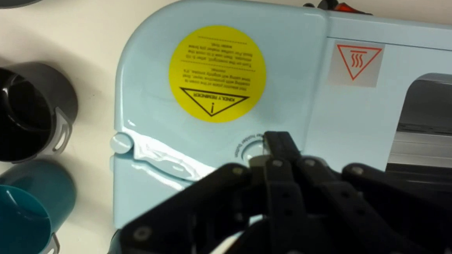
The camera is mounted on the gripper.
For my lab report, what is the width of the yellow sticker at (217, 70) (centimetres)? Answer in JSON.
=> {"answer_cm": 6.5}
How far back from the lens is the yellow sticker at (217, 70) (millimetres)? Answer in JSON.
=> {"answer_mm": 191}
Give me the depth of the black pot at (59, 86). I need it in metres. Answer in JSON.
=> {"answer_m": 0.361}
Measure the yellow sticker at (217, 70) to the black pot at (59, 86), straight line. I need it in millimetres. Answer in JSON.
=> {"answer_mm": 264}
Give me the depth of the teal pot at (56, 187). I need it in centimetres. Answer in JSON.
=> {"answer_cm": 40.6}
